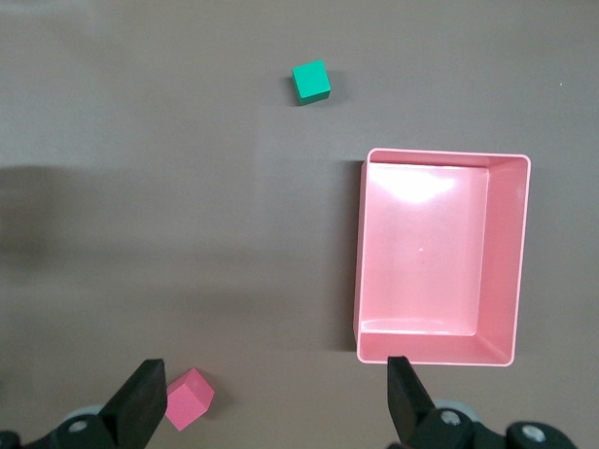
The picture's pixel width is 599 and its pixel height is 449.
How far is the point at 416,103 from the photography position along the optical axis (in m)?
0.633

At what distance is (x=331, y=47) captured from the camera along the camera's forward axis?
2.051ft

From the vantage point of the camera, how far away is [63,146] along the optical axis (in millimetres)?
636

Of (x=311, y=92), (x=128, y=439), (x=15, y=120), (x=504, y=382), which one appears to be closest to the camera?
(x=128, y=439)

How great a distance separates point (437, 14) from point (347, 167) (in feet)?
0.963

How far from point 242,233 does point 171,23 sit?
0.368 metres

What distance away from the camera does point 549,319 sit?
26.13 inches

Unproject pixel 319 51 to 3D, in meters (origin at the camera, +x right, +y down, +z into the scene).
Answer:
(0.033, -0.288, 0.626)

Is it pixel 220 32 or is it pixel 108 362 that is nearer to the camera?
pixel 220 32

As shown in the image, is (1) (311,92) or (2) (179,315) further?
(2) (179,315)

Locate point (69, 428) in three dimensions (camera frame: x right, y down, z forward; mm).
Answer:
(-63, 56, 102)

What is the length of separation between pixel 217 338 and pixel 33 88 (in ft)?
1.723

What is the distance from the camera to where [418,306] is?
2.171 ft

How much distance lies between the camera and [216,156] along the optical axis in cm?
64.0

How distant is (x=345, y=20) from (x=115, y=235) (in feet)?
1.750

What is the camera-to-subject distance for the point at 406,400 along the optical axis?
0.388 feet

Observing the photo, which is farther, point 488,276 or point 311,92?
point 488,276

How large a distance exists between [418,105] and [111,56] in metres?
0.521

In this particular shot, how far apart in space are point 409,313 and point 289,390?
256 millimetres

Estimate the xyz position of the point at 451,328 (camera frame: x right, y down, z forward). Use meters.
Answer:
(0.271, 0.187, 0.665)

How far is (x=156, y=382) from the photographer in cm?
14.0

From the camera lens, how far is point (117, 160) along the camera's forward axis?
0.639 m

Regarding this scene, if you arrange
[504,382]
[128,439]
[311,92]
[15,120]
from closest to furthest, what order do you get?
[128,439] → [311,92] → [15,120] → [504,382]
